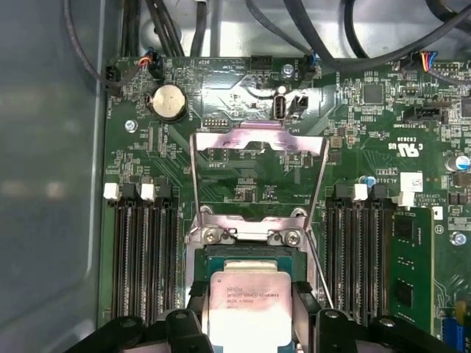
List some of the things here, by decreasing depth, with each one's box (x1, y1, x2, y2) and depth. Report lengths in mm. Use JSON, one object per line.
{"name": "black cable", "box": [190, 1, 208, 57], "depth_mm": 193}
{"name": "black cable", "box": [120, 0, 130, 57], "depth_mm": 192}
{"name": "black cable", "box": [154, 0, 185, 57], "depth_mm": 191}
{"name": "black cable", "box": [145, 0, 174, 57], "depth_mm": 191}
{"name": "black cable", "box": [344, 0, 369, 59], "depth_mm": 184}
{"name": "silver screw", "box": [124, 120, 138, 133], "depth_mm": 176}
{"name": "silver screw", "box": [282, 64, 294, 77], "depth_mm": 176}
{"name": "black RAM slot", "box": [111, 203, 127, 318], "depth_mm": 171}
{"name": "black RAM slot", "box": [146, 206, 161, 324], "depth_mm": 170}
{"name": "silver screw", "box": [450, 232, 467, 246], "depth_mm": 168}
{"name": "silver screw", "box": [286, 231, 301, 246], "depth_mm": 166}
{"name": "metal CPU socket bracket", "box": [187, 121, 329, 271], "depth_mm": 165}
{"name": "silver cylindrical capacitor", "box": [445, 155, 471, 172], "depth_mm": 163}
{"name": "green motherboard", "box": [99, 57, 471, 338], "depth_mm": 161}
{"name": "black cable", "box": [283, 0, 471, 72], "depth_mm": 149}
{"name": "black cable", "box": [63, 0, 140, 88], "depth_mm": 140}
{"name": "black cable", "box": [245, 0, 312, 56], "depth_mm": 129}
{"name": "silver screw", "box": [325, 310, 339, 318], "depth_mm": 110}
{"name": "silver screw", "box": [380, 318, 395, 327], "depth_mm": 105}

